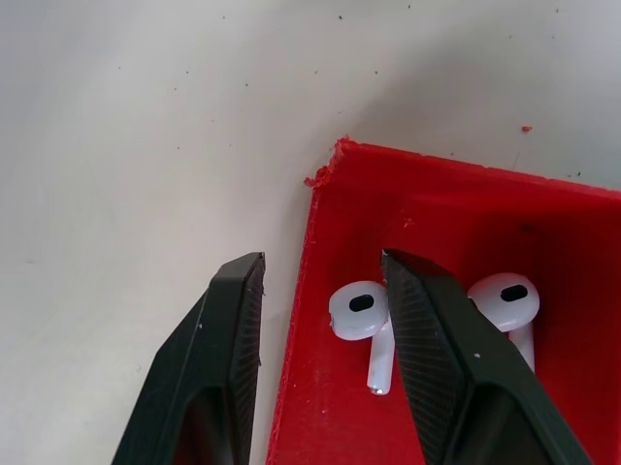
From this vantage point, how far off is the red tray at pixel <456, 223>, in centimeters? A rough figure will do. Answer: Somewhere near 11 centimeters.
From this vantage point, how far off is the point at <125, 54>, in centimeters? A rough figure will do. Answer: Somewhere near 12 centimeters.
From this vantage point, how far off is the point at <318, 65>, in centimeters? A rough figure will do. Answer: Somewhere near 12 centimeters.
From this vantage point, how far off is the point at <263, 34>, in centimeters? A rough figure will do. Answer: Somewhere near 12 centimeters.
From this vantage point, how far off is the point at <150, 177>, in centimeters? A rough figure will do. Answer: Somewhere near 12 centimeters.
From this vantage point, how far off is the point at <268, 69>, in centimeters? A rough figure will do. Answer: Somewhere near 12 centimeters.
